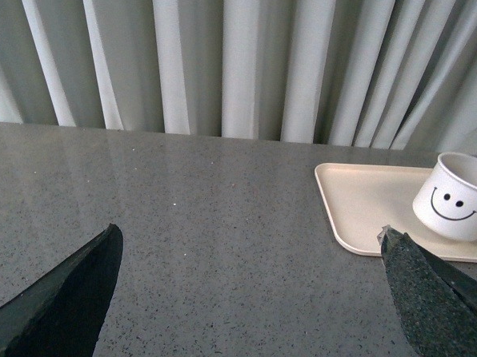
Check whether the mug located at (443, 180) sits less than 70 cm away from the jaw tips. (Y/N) Y
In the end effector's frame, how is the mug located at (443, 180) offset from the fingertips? right by 27.4 cm, down by 14.2 cm, forward by 26.1 cm
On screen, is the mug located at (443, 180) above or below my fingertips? above
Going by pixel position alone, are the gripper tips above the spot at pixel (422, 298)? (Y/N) Y
